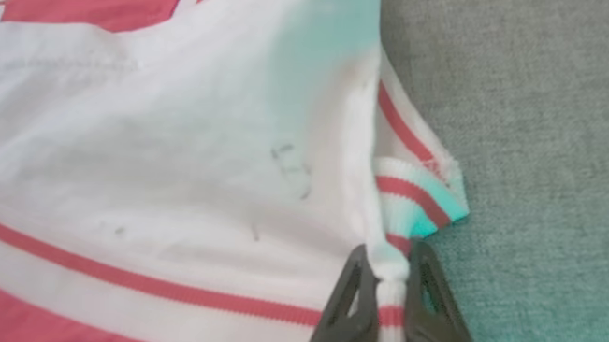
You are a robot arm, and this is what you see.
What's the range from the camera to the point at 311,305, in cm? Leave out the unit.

9.5

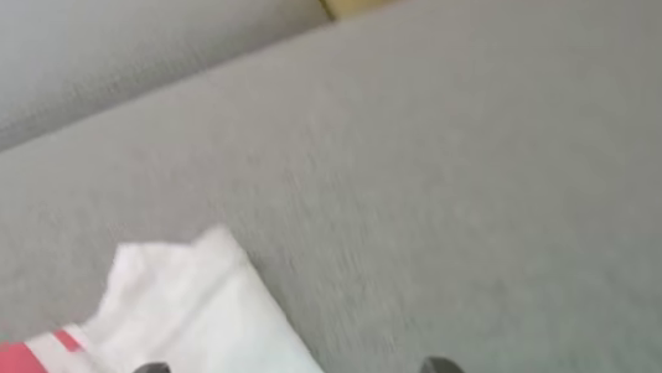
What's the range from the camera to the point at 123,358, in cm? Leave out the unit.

16.9

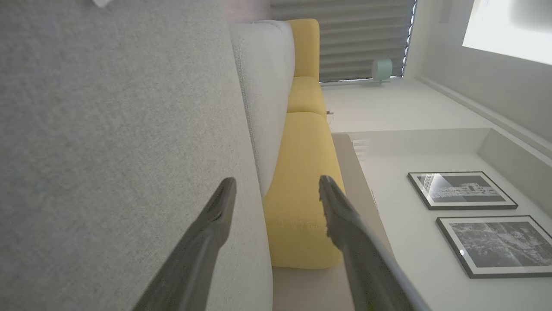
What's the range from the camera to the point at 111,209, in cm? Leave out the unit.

12.5

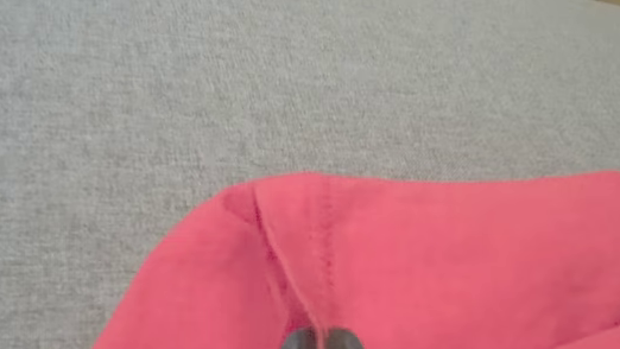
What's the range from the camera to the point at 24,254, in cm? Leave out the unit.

14.2

